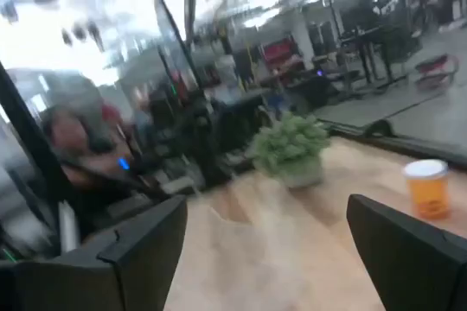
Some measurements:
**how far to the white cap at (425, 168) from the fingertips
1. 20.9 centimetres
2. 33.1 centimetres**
2

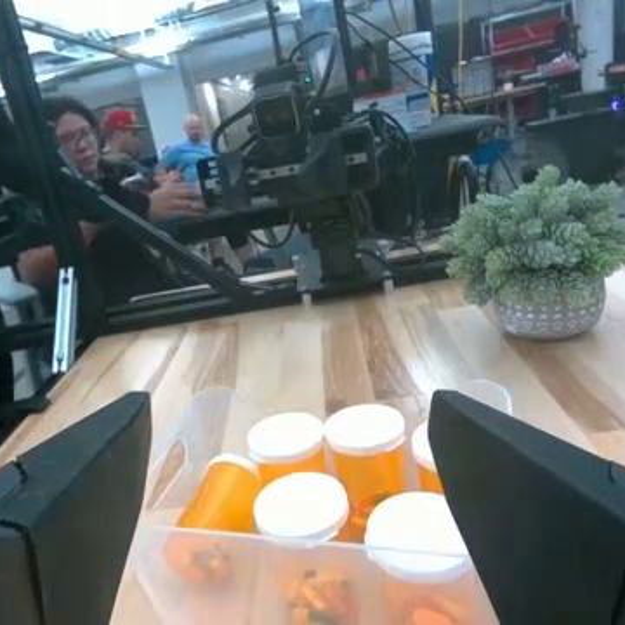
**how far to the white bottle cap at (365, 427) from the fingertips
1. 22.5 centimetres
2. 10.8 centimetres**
1

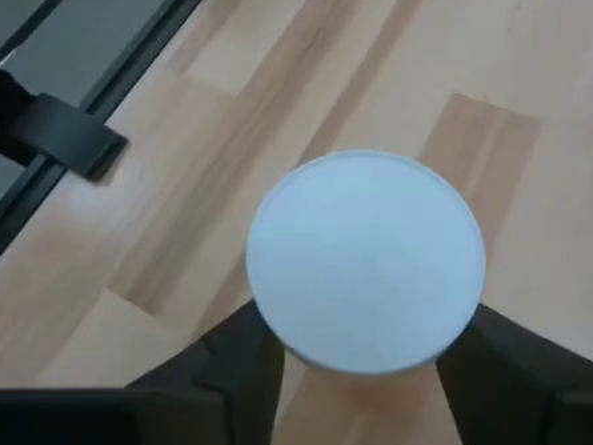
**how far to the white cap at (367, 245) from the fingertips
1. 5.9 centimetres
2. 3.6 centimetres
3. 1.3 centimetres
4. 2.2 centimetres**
2

